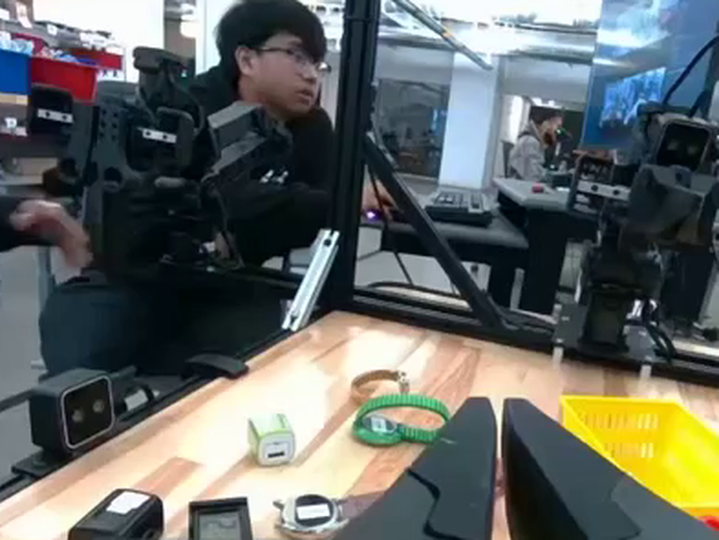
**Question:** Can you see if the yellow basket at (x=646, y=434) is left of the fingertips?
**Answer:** nope

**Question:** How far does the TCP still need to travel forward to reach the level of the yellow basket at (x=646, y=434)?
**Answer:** That'd be 33.4 cm.

